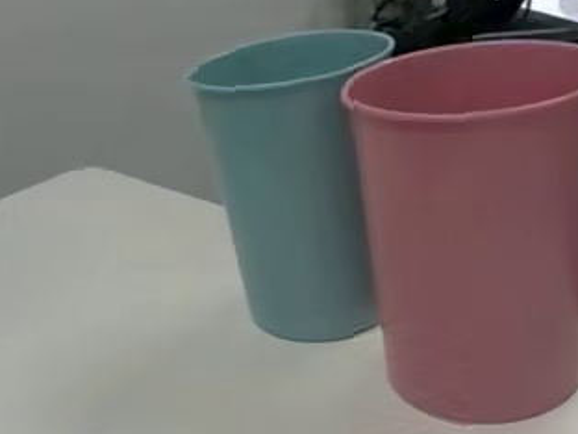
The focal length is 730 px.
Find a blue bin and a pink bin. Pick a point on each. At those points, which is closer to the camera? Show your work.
Blue bin: at (293, 180), depth ≈ 54.5 cm
Pink bin: at (473, 247), depth ≈ 42.9 cm
Compare the depths: 42.9 < 54.5
Closer to the camera: pink bin
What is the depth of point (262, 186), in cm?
55.5
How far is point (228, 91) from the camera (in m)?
0.52
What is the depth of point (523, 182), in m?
0.41
